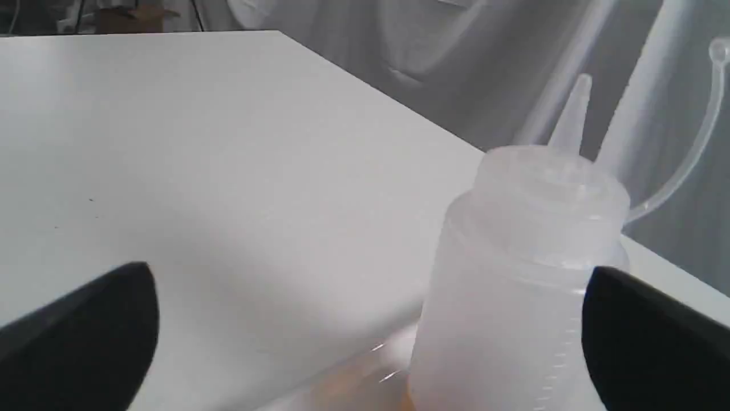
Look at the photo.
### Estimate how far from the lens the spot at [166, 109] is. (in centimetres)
58.3 cm.

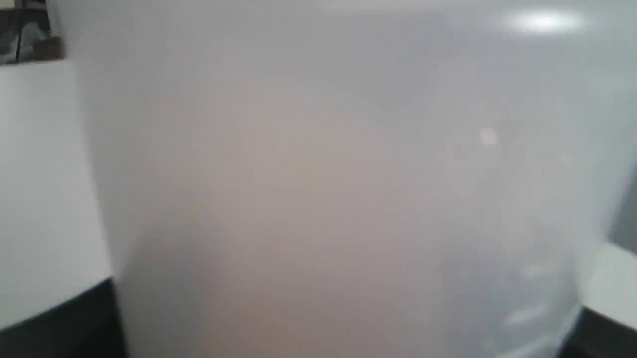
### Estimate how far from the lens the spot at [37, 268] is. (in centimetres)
28.9 cm.

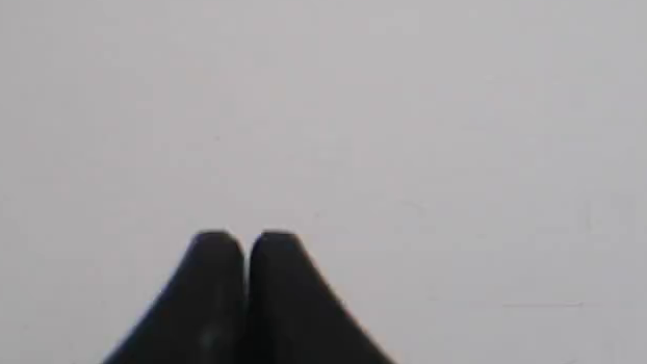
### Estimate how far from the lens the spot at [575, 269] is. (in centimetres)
36.9 cm.

